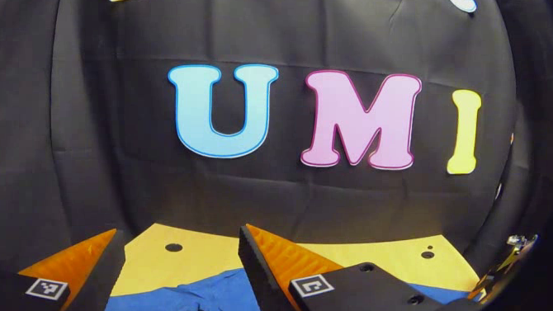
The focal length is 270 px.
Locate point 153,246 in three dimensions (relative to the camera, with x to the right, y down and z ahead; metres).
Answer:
(-0.352, 0.337, 0.720)

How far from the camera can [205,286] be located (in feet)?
1.839

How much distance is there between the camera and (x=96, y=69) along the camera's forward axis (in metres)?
0.747

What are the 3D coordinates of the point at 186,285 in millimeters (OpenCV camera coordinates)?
(-182, 369, 549)

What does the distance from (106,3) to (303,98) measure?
2.695 feet

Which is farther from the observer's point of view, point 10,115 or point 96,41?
point 96,41

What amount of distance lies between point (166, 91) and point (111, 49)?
294mm

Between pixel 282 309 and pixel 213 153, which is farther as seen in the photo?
pixel 213 153

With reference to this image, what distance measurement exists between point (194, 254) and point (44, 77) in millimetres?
907

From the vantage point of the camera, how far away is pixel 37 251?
61.7 centimetres

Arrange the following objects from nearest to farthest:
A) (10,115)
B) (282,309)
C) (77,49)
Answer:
(282,309)
(10,115)
(77,49)

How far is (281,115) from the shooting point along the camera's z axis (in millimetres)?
770

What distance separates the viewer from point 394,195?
813 millimetres

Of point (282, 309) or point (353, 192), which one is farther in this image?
point (353, 192)

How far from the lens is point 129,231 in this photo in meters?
0.947

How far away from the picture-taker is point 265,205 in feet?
2.770

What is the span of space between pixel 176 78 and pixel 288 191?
53.8cm

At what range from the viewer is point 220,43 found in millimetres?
728

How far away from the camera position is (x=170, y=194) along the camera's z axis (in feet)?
2.821

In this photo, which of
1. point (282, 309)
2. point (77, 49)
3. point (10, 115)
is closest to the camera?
point (282, 309)

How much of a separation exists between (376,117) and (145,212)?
874mm

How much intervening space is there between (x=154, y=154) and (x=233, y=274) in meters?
0.517

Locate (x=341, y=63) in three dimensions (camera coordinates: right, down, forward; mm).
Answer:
(204, -281, 711)
